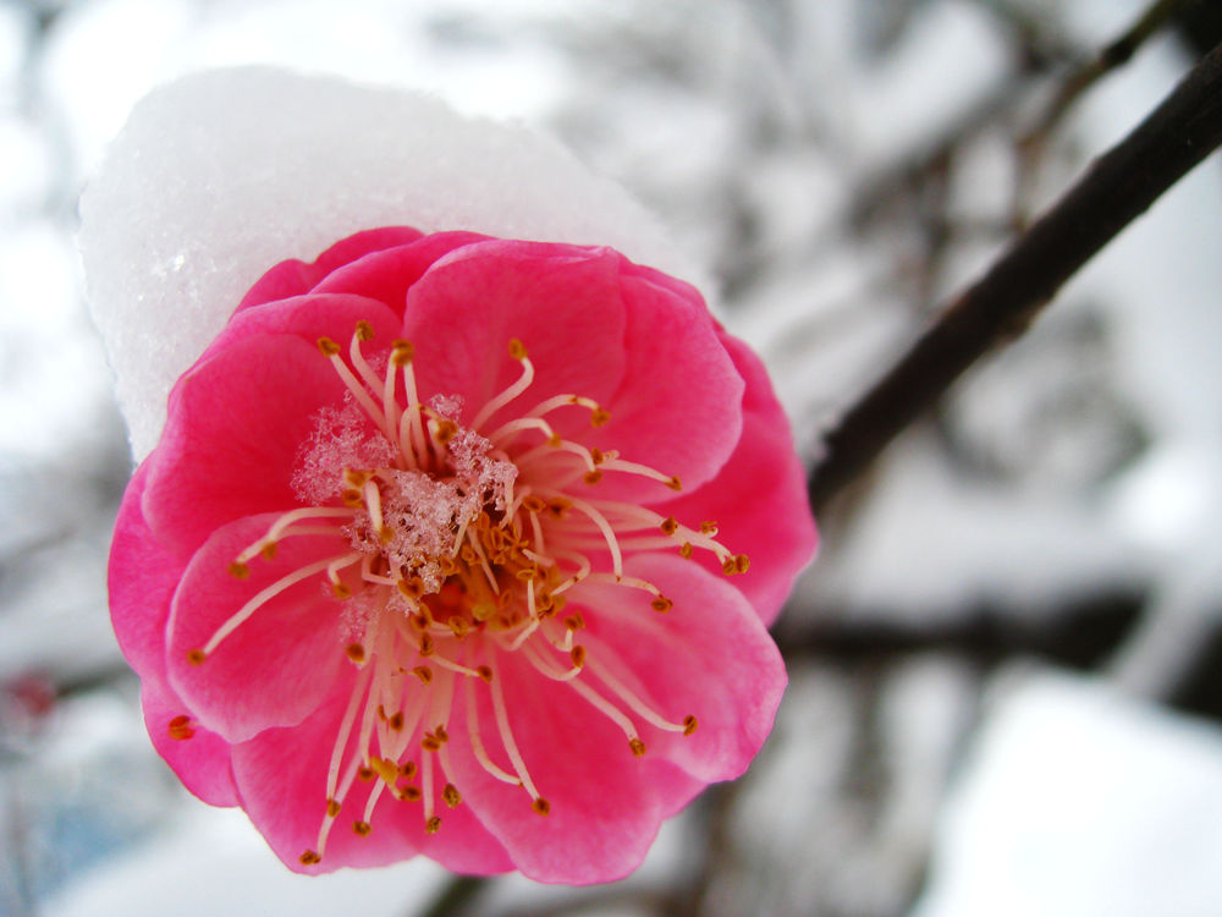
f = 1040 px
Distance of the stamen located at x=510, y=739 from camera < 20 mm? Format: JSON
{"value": false}
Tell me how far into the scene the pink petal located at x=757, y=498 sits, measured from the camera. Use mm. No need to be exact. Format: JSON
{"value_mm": 43}
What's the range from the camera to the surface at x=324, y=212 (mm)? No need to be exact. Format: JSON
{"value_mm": 40}
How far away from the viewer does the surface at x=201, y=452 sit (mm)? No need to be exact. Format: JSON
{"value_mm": 35}
